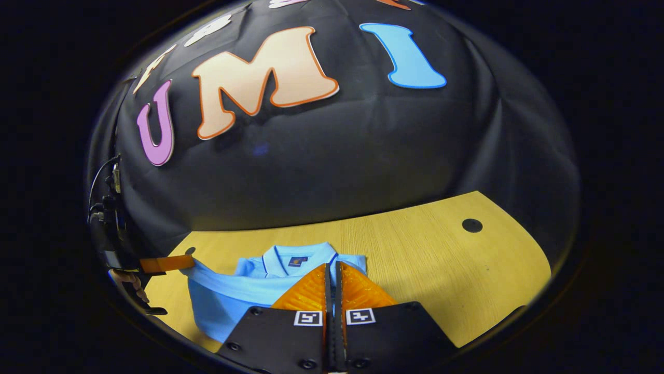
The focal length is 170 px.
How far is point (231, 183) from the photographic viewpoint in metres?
0.37

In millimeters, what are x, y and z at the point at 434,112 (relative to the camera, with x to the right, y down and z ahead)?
(249, -216, 304)

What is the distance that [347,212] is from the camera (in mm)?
423

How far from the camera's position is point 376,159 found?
0.36 meters

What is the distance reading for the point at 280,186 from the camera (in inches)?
14.93

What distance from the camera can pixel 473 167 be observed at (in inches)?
15.14

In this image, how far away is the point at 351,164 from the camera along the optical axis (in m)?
0.36

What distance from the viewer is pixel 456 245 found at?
0.25 meters

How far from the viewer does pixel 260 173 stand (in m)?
0.36

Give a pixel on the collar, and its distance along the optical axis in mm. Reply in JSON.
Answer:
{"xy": [299, 254], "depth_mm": 329}

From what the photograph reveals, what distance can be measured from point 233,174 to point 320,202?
0.769 ft

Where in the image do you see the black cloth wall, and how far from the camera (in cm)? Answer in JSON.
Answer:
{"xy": [337, 156], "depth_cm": 35.0}

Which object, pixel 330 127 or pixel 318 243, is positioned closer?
pixel 330 127

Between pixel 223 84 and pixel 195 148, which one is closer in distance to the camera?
pixel 223 84

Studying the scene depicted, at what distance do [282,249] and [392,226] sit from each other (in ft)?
0.86

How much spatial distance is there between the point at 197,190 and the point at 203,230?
0.671ft

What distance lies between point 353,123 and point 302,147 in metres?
0.12

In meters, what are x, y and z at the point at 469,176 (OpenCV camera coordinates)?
(0.443, -0.053, 0.400)
